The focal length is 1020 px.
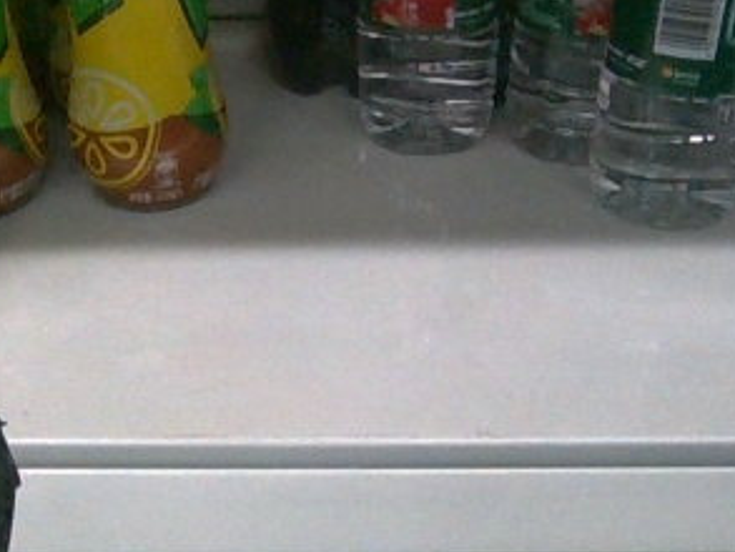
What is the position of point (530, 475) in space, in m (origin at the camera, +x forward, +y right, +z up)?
(0.303, 0.048, -0.059)

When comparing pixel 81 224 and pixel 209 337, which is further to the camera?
pixel 81 224

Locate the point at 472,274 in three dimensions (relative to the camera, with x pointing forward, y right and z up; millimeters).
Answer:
(385, 40, 1)

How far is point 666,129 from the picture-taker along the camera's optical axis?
389 millimetres

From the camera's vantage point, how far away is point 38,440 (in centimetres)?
30.2

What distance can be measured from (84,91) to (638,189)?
0.737 feet

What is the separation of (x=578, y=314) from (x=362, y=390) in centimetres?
8.9

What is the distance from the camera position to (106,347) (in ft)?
1.119

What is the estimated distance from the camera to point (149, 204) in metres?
0.413

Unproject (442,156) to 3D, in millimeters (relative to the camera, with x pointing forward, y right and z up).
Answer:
(467, 34, 56)

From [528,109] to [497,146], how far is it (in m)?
0.026

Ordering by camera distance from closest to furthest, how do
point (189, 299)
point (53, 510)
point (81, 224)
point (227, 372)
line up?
1. point (53, 510)
2. point (227, 372)
3. point (189, 299)
4. point (81, 224)

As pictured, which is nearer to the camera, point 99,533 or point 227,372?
point 99,533

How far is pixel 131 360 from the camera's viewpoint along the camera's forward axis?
336 millimetres

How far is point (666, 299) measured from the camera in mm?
373

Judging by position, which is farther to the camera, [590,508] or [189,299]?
[189,299]

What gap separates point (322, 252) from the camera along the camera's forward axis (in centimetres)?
39.7

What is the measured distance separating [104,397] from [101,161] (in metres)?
0.120

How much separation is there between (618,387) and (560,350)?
0.025 metres

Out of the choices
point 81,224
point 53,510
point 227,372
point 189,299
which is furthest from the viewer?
point 81,224

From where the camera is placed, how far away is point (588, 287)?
0.380 metres

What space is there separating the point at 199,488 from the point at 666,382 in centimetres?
15.4

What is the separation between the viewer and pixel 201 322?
356mm
